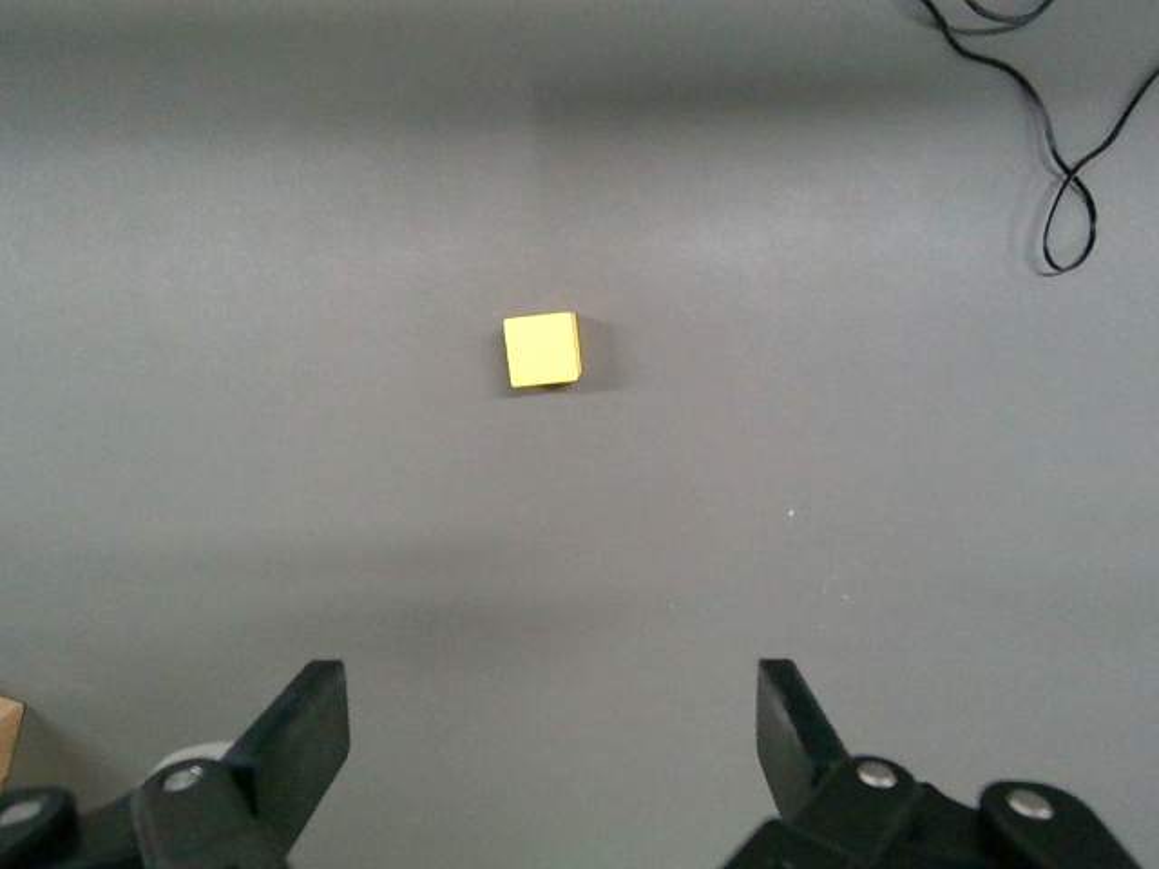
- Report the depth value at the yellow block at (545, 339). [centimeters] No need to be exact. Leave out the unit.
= 51
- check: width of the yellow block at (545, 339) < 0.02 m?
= nope
